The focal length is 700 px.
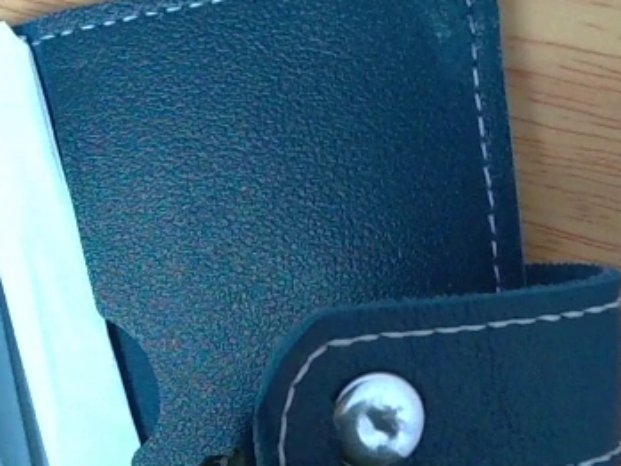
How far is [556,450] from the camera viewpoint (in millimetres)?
72

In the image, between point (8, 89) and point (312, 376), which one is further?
point (8, 89)

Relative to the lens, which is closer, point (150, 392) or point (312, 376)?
point (312, 376)

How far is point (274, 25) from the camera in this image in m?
0.087

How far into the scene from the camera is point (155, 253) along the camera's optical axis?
0.093 meters

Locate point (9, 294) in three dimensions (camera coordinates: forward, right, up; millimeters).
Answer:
(98, -42, -9)

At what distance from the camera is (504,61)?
0.284 ft

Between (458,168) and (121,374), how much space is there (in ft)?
0.176

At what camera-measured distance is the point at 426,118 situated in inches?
3.33

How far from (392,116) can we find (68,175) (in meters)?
0.044

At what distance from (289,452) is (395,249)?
0.029m

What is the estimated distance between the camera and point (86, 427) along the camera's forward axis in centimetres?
9.9

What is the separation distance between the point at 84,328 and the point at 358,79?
5.1 centimetres

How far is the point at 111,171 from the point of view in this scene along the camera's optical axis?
0.093 metres

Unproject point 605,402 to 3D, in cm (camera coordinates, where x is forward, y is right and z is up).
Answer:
(7.4, 3.2, -1.8)

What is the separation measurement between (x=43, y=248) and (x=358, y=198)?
44 millimetres

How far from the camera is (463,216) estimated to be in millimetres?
85

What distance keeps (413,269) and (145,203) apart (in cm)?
3.6

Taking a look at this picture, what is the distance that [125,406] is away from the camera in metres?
0.098

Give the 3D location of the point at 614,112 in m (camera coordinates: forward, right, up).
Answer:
(0.084, 0.037, 0.014)

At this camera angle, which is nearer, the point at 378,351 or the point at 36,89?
the point at 378,351
